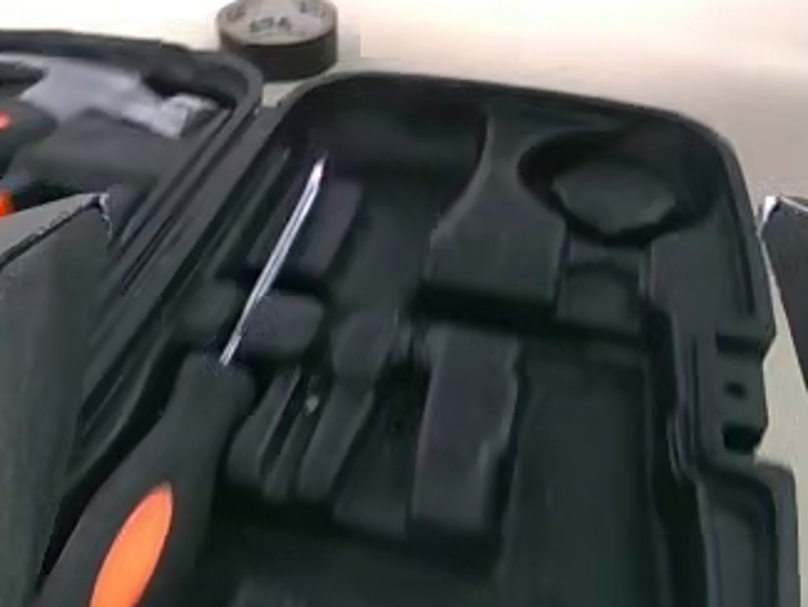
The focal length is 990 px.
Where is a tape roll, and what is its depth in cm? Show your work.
Pixel: (287, 33)
Edge pixels: (220, 37), (336, 37)
Apparent size = 336 - 220 = 116 px
Real size: about 4.7 cm
Depth = focal length * real size / apparent size = 990 * 4.7 / 116 = 40.1 cm
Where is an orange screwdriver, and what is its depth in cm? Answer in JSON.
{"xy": [115, 588], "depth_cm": 17.6}
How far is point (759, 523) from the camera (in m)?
0.180
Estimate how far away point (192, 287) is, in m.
0.244
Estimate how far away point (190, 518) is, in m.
0.190
